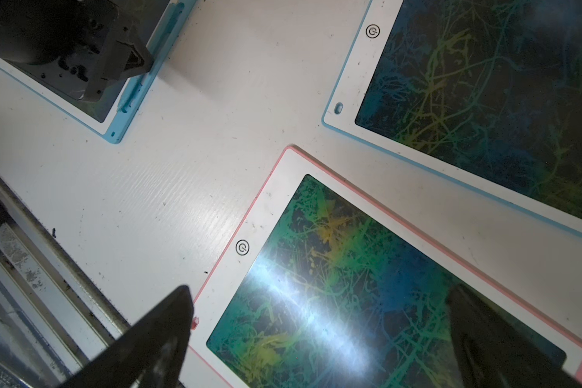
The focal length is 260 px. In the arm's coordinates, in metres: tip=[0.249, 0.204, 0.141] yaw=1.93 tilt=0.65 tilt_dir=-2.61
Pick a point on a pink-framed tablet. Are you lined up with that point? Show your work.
Pink-framed tablet: pixel (322, 309)
Going straight down, the gripper lands at: (333, 248)
Gap right in the picture ≈ -0.009 m
Gap up in the picture ≈ -0.046 m
Picture right, in the arm's axes = (cos(yaw), sin(yaw)) = (cos(1.93), sin(1.93)) = (-0.352, 0.936)
Picture up, in the arm's axes = (-sin(yaw), cos(yaw)) = (-0.936, -0.352)
Move = gap right · picture right + gap up · picture up = -0.009 · (-0.352, 0.936) + (-0.046) · (-0.936, -0.352) = (0.046, 0.008) m
Target = tip + move = (0.249, 0.204) + (0.046, 0.008) = (0.295, 0.212) m
Distance to move = √(0.046² + 0.008²) = 0.047 m
Lined up (within 0.02 m)? 0.047 ≥ 0.02, so no
